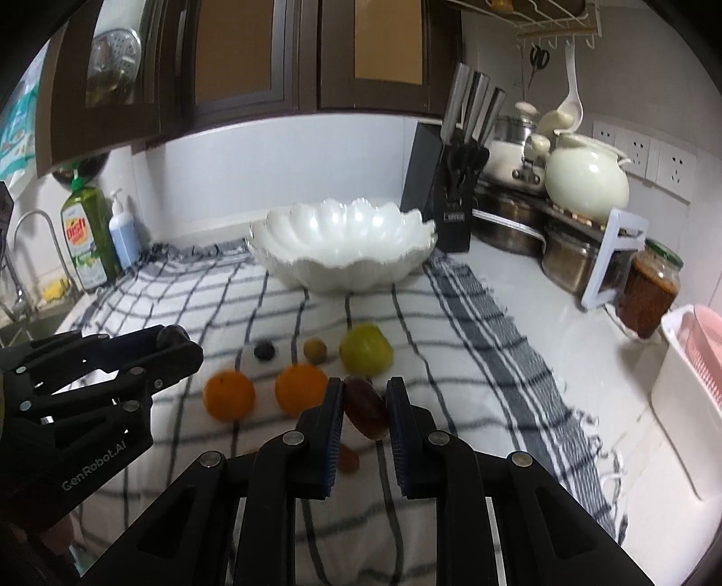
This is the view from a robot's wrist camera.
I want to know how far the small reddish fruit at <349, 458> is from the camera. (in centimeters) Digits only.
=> 17.5
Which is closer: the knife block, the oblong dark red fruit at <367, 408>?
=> oblong dark red fruit
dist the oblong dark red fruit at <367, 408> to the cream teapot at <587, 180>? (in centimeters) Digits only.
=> 42.1
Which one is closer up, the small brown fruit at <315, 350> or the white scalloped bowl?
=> small brown fruit
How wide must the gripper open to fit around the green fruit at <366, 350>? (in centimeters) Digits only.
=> 4.3
